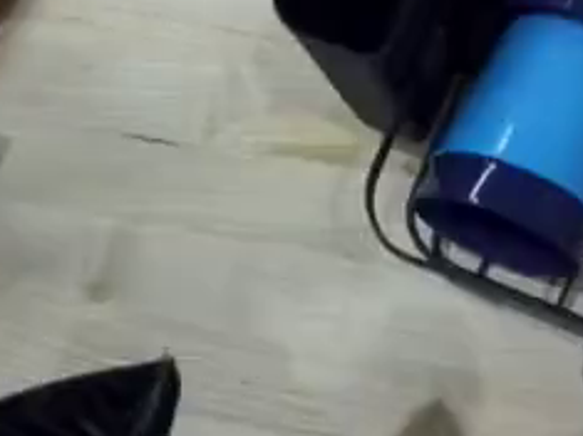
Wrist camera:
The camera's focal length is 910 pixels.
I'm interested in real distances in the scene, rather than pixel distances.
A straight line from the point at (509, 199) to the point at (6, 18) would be 33 cm long.
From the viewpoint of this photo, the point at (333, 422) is 43 cm away.
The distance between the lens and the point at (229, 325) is 45 cm.
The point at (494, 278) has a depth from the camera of 42 cm.
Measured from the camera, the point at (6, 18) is 53 cm away.
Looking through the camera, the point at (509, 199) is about 34 cm away.
